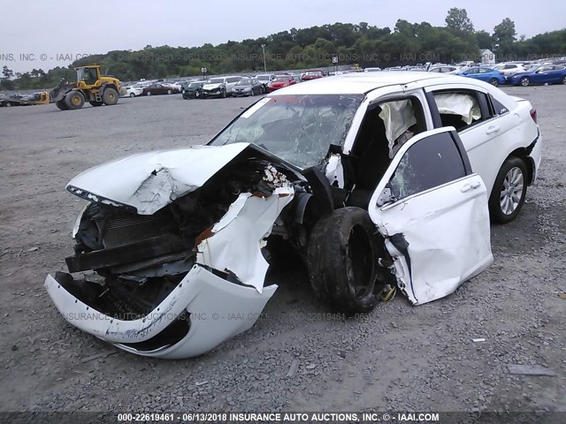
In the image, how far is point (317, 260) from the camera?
3.28 metres

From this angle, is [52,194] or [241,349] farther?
[52,194]

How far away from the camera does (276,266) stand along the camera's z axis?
4.19 m

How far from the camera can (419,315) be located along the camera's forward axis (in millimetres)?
3508

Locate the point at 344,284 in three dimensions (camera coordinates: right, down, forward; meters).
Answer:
(0.40, 0.48, 3.23)

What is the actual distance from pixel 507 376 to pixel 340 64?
6024cm

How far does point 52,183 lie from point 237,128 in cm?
481

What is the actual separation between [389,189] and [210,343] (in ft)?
5.57

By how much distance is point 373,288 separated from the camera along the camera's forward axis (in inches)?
141

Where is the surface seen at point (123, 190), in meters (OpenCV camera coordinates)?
(-1.00, -0.14, 3.08)

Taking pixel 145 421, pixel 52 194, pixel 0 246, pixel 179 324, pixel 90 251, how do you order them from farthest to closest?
pixel 52 194
pixel 0 246
pixel 90 251
pixel 179 324
pixel 145 421

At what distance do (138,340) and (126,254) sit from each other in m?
0.58

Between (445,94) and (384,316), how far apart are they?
2.45 metres

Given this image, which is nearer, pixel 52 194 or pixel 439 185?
pixel 439 185

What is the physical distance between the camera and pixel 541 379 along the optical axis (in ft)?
9.07

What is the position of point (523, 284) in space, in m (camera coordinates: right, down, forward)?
(1.91, 0.58, 3.91)

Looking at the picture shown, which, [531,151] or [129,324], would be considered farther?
[531,151]

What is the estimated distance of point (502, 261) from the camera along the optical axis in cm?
437

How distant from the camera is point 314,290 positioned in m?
3.35

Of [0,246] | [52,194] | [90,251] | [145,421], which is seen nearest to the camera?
[145,421]

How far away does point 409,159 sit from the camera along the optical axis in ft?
12.6

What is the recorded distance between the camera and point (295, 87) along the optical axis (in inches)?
195

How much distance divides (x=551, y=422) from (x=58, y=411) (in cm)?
255
